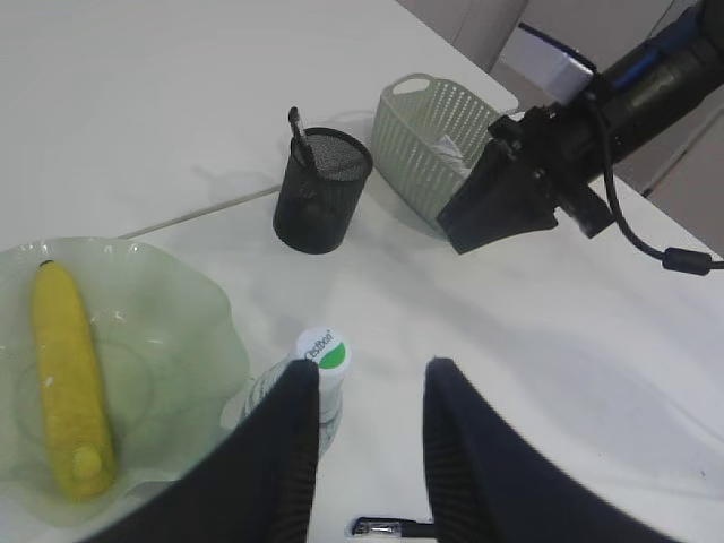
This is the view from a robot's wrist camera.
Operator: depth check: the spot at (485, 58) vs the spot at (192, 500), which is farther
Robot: the spot at (485, 58)
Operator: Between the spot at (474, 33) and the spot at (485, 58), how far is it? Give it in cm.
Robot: approximately 20.8 centimetres
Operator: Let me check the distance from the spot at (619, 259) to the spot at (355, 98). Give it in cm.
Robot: approximately 43.5 centimetres
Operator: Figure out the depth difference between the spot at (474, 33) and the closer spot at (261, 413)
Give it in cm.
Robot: approximately 193.2 centimetres
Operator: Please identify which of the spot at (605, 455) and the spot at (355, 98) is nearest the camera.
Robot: the spot at (605, 455)
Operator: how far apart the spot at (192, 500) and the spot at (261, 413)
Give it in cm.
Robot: approximately 2.4 centimetres
